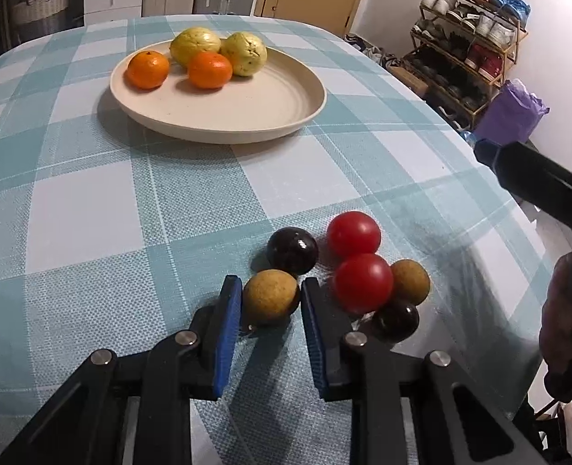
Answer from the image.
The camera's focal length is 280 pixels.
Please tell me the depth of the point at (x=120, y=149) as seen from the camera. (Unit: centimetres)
about 19.6 cm

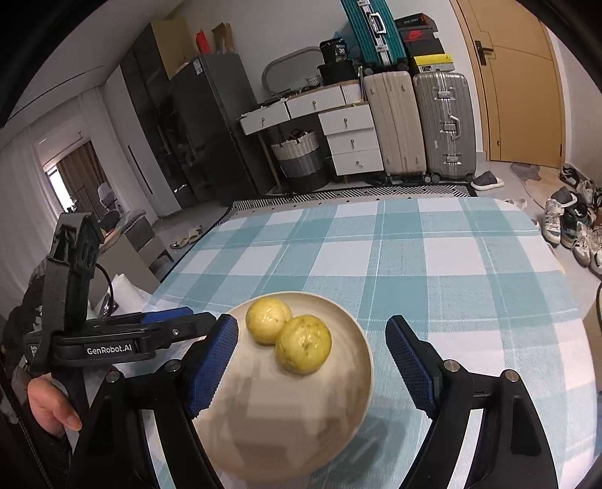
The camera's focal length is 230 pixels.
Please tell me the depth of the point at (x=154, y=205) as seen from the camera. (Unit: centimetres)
about 286.4 cm

